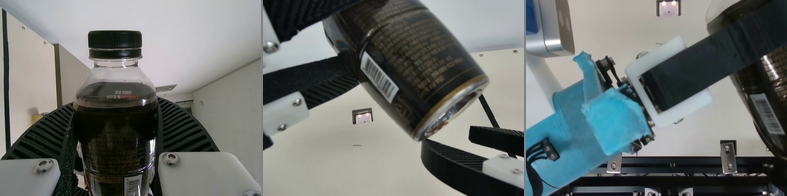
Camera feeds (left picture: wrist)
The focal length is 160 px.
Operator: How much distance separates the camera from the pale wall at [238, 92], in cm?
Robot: It's 182.8 centimetres away.
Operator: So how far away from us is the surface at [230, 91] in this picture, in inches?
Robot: Estimated at 76.7 inches.
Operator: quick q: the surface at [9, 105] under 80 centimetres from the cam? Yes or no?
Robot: yes
